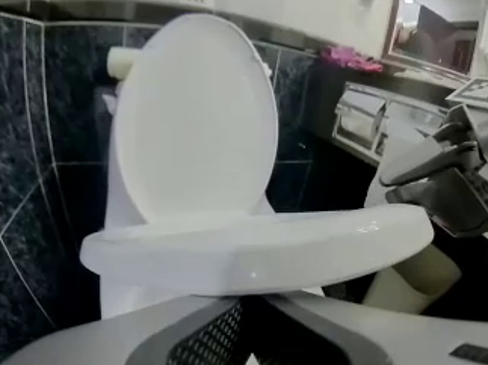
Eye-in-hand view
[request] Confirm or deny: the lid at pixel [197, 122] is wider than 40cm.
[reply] no
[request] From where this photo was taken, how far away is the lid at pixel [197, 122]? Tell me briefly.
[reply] Estimated at 47cm.
